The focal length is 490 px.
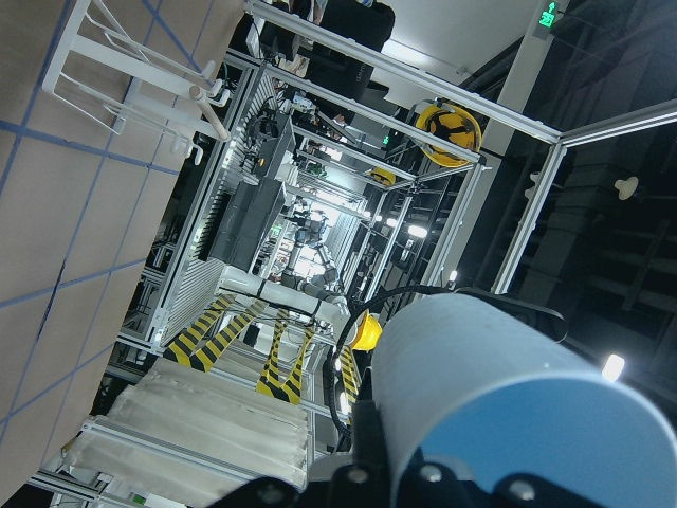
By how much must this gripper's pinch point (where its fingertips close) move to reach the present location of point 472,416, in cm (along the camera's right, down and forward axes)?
(3.0, -0.5, 0.1)

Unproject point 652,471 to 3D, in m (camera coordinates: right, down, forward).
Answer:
(0.085, 0.059, 0.133)

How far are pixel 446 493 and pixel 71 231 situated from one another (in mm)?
845

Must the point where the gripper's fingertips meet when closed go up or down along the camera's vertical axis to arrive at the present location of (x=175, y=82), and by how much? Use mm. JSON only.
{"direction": "up", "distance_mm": 266}

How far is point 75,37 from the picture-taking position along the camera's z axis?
1.900 ft

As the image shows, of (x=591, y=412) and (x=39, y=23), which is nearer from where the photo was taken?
(x=591, y=412)

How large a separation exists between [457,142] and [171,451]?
4.962 feet

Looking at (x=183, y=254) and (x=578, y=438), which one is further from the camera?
(x=183, y=254)

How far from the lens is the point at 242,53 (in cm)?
183.0

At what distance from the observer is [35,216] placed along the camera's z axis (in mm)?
677

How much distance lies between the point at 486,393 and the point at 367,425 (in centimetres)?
3.8

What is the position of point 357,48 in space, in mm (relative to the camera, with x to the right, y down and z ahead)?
(40, -529, 1250)

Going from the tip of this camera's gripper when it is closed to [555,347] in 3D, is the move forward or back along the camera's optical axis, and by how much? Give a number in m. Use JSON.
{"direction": "back", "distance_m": 0.018}

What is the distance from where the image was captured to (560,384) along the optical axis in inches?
5.67

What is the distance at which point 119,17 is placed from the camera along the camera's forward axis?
2.250 feet

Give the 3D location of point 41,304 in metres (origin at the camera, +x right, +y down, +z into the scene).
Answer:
(-0.491, 0.079, 0.803)

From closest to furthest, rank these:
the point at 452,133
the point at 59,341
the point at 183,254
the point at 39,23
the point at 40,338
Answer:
the point at 39,23 < the point at 40,338 < the point at 59,341 < the point at 183,254 < the point at 452,133

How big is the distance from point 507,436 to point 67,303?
93.3 cm

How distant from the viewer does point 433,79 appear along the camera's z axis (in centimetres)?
126.1

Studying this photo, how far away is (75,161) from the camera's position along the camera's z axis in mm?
730

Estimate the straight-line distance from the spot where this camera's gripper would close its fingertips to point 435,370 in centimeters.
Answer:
3.7

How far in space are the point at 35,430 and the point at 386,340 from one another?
1079 millimetres

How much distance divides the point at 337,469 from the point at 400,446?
18mm

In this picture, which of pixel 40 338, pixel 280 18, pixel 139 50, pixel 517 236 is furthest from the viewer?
pixel 517 236

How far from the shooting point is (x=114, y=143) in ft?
2.75

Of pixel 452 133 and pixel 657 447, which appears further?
pixel 452 133

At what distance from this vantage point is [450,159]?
6.736 feet
